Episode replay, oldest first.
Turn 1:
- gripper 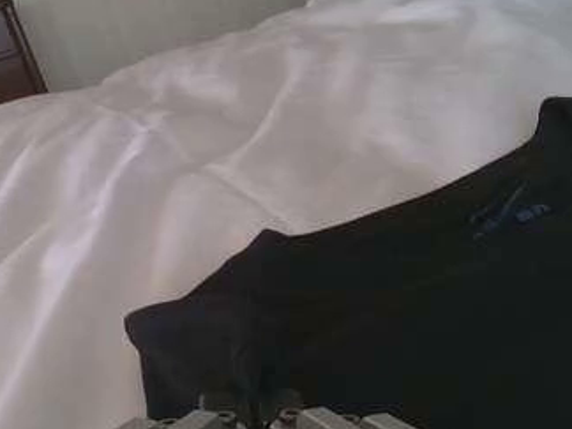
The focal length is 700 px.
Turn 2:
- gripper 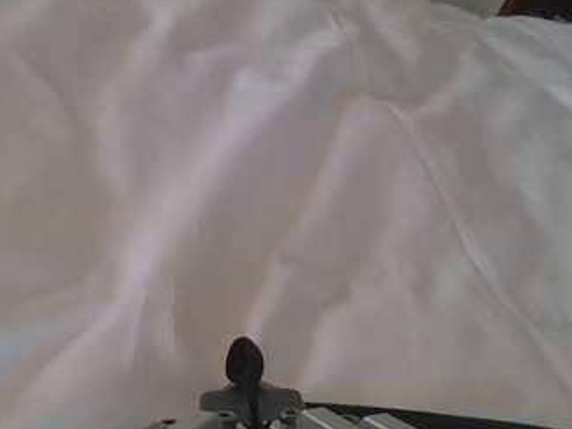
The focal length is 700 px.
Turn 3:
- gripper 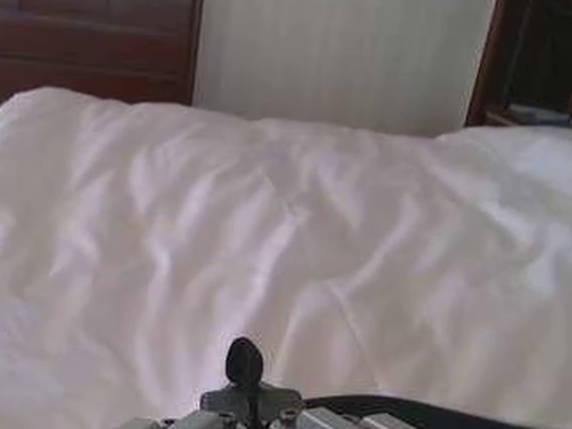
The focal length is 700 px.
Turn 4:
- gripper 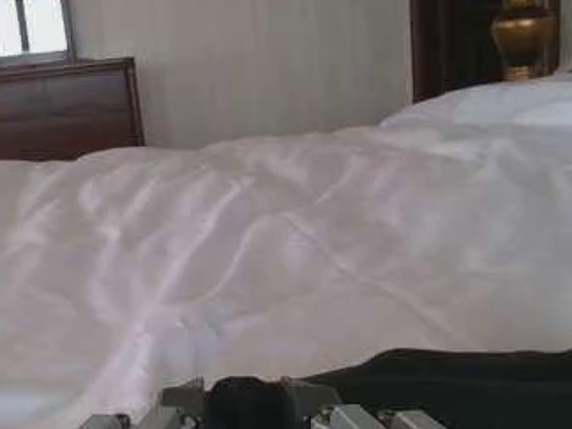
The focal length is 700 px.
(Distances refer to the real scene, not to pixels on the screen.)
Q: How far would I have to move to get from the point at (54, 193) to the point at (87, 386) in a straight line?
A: 29.2 in
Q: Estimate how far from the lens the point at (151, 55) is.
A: 138.8 in
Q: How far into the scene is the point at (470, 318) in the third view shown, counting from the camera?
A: 30.2 in
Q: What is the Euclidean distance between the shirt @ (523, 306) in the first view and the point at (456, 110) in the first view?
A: 9.4 in
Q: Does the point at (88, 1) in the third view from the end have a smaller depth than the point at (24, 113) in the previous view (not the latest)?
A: yes
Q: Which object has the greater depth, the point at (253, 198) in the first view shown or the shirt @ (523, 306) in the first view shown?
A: the point at (253, 198) in the first view shown
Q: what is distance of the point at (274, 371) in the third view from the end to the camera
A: 8.9 in
